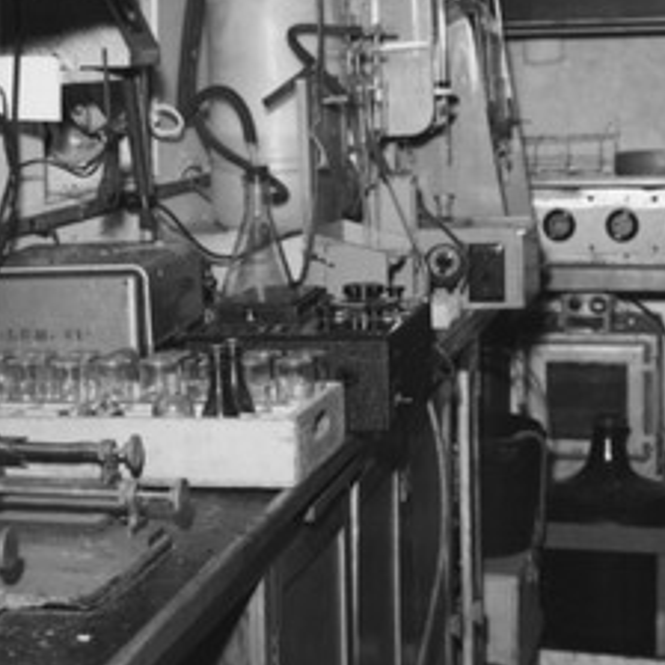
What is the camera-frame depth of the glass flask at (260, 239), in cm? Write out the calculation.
Opposite edges: (260, 168), (235, 307)
Physical size across the line of sight ≈ 26.4 cm
Apparent size = √((260 − 235)² + (307 − 168)²) = 141 px
Focal length ≈ 1630 px
Depth = focal length × physical size ÷ apparent size = 1630 × 26.4 ÷ 141 = 305.2 cm
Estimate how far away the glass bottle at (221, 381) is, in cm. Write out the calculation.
Opposite edges: (221, 342), (221, 418)
Physical size across the line of sight ≈ 9.8 cm
Apparent size = 418 − 342 = 76 px
Depth = focal length × physical size ÷ apparent size = 1630 × 9.8 ÷ 76 = 210.2 cm
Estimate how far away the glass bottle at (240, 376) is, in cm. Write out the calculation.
Opposite edges: (231, 344), (246, 415)
Physical size across the line of sight ≈ 9.3 cm
Apparent size = √((246 − 231)² + (415 − 344)²) = 73 px
Depth = focal length × physical size ÷ apparent size = 1630 × 9.3 ÷ 73 = 207.7 cm
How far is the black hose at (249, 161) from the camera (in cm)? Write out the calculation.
Opposite edges: (194, 89), (279, 206)
Physical size across the line of sight ≈ 29.9 cm
Apparent size = √((279 − 194)² + (206 − 89)²) = 145 px
Depth = focal length × physical size ÷ apparent size = 1630 × 29.9 ÷ 145 = 336.1 cm
